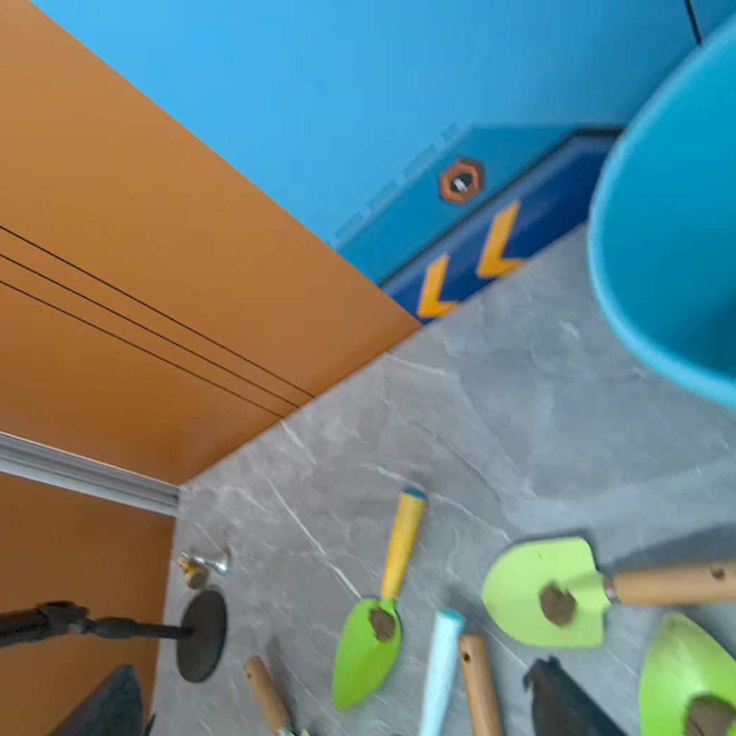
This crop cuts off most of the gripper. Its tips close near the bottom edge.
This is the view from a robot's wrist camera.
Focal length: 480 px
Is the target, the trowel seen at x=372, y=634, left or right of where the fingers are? Right.
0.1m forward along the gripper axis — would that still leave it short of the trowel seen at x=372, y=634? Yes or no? Yes.
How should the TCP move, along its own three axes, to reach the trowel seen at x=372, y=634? Right: 0.034m, down: 0.309m, forward: 0.278m.
